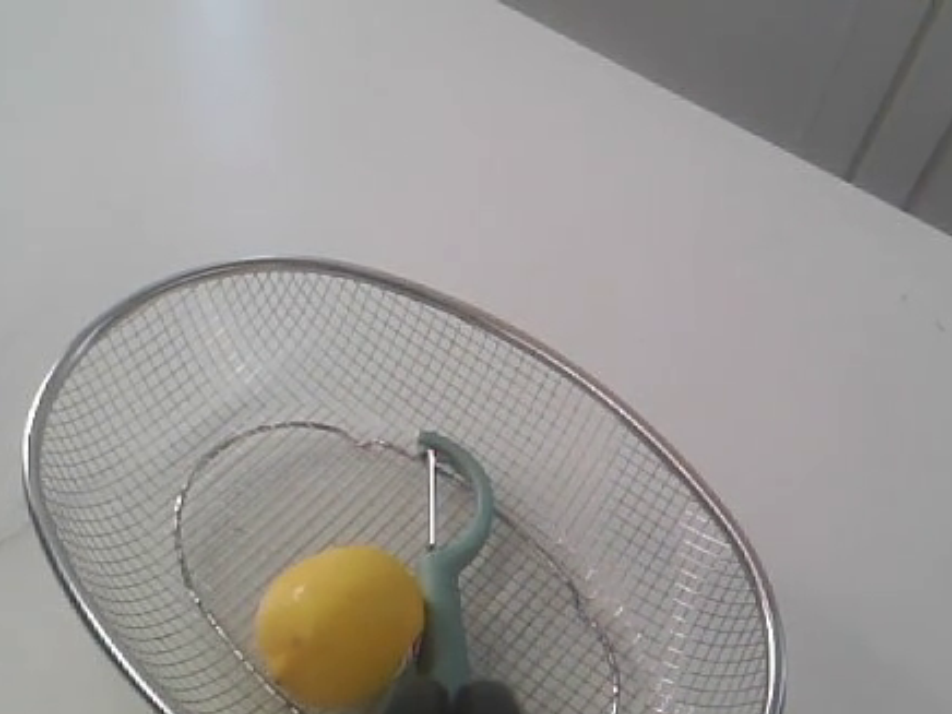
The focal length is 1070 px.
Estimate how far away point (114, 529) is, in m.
0.455
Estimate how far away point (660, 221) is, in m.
0.613
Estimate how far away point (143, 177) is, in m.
0.597
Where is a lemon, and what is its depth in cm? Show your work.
Pixel: (339, 623)
Endpoints: (256, 626), (422, 626)
Size in pixels = 422 - 256 = 166 px
Physical size ~ 6.2 cm
Distance = focal length * physical size / size in pixels = 1070 * 6.2 / 166 = 40.0 cm
